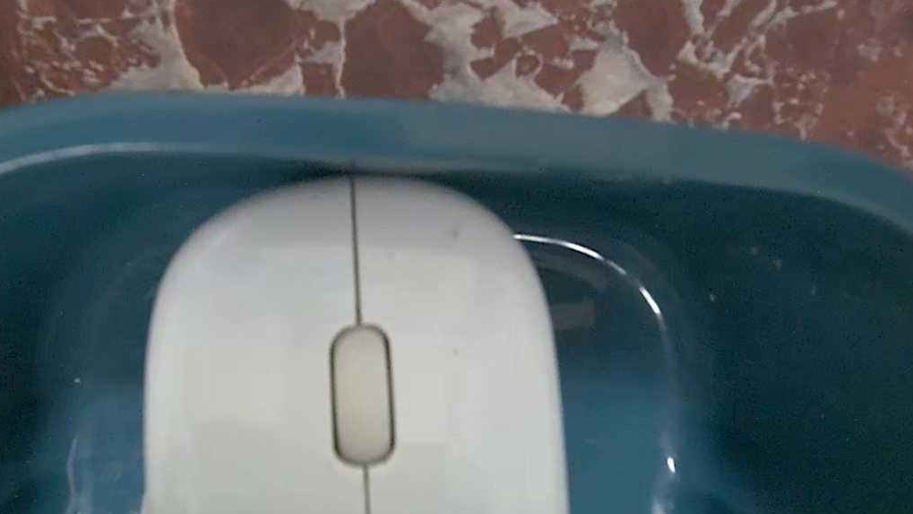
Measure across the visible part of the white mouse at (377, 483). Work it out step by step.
Real span ≈ 5.5 cm
Edge pixels: (146, 483), (565, 483)
Span in pixels = 565 − 146 = 419 px
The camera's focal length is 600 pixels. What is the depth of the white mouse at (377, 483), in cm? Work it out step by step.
Distance = focal length × real span / span in pixels = 600 × 5.5 / 419 = 7.9 cm
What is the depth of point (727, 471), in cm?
12.7
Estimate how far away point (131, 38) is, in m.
0.122
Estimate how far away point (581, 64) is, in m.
0.131
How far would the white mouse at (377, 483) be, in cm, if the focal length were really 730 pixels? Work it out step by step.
Distance = focal length × real span / span in pixels = 730 × 5.5 / 419 = 9.6 cm
